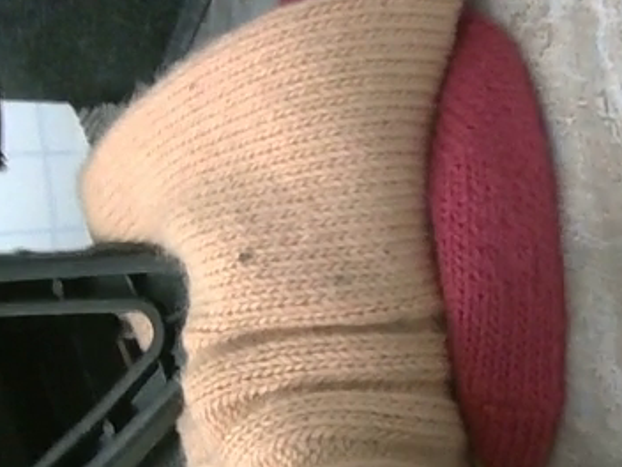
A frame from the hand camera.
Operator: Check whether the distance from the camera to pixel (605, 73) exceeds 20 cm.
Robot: no
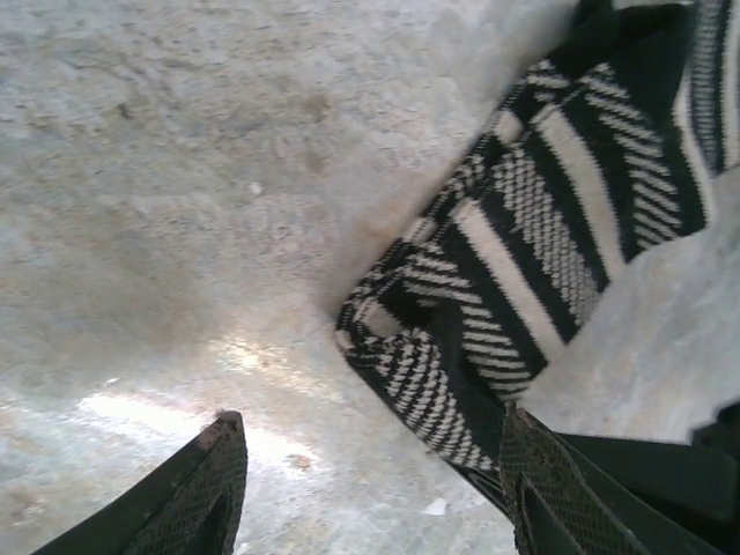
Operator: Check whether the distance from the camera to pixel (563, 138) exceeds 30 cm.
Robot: no
